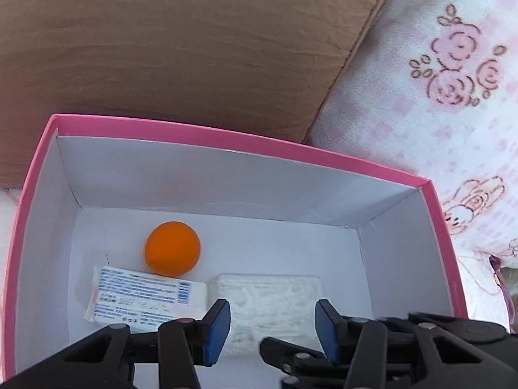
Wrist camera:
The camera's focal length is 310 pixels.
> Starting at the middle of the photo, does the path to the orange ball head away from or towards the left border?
towards
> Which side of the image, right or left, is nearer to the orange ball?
left
